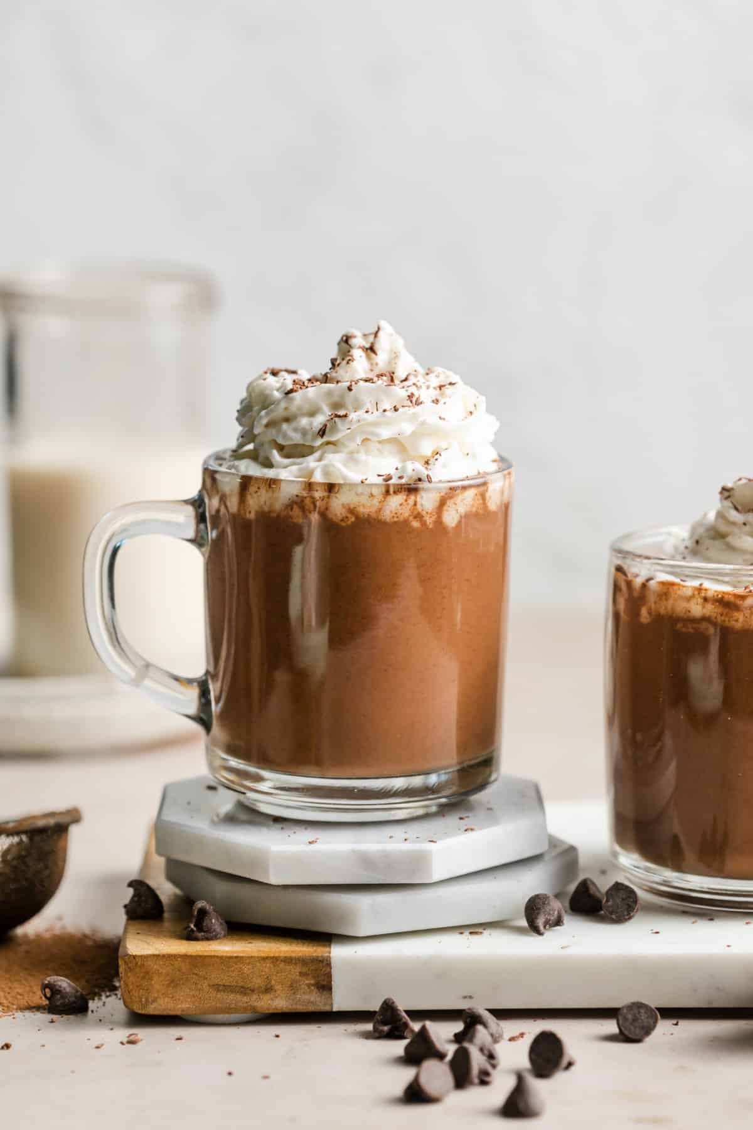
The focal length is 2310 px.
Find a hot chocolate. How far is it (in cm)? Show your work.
Location: (339, 590)
Opposite edges: (319, 817), (363, 336)
Size in pixels = √((363 − 319)² + (817 − 336)²) = 483 px
True size ≈ 13.2 cm
Depth = focal length × true size ÷ size in pixels = 2310 × 13.2 ÷ 483 = 63.1 cm
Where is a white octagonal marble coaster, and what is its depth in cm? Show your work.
Location: (381, 901)
Opposite edges: (185, 894), (575, 877)
Size in pixels = √((575 − 185)² + (894 − 877)²) = 390 px
True size ≈ 10.6 cm
Depth = focal length × true size ÷ size in pixels = 2310 × 10.6 ÷ 390 = 62.8 cm
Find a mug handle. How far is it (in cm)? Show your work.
Location: (106, 609)
Opposite edges: (131, 503), (160, 704)
Size in pixels = √((160 − 131)² + (704 − 503)²) = 203 px
True size ≈ 5.9 cm
Depth = focal length × true size ÷ size in pixels = 2310 × 5.9 ÷ 203 = 67.1 cm
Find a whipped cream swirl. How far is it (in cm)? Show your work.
Location: (366, 419)
Opposite edges: (237, 419), (494, 419)
Size in pixels = 494 − 237 = 257 px
True size ≈ 7.0 cm
Depth = focal length × true size ÷ size in pixels = 2310 × 7.0 ÷ 257 = 62.9 cm
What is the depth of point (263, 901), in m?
0.631
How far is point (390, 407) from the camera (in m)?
0.628
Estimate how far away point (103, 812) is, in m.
0.840
